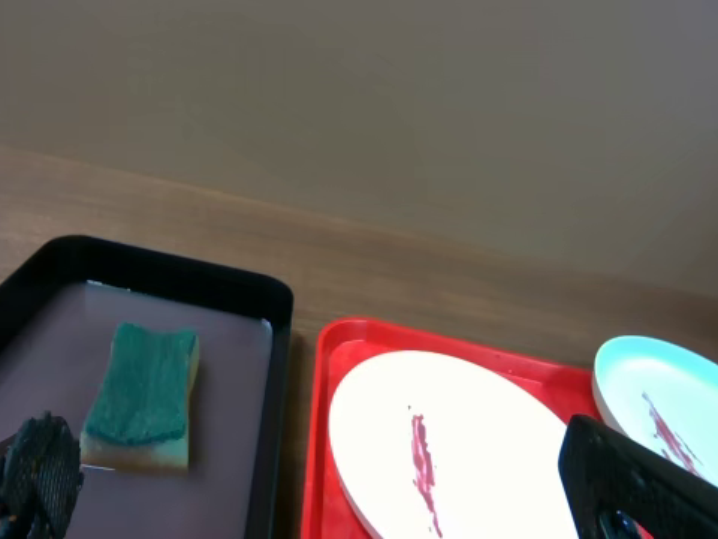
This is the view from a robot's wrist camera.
Pick whichever is farther from the gripper's fingertips, the sponge or the white plate located at <492, 436>.
[A] the sponge [B] the white plate
-> [B] the white plate
which direction does the white plate located at <492, 436> need to be dragged to reach the red tray located at <356, 339>, right or left?
[A] left [B] right
-> [A] left
The sponge doesn't move. Which direction in the frame, up or down, does the red tray located at <356, 339> have to travel to reach it?
[A] up [B] down
-> [B] down
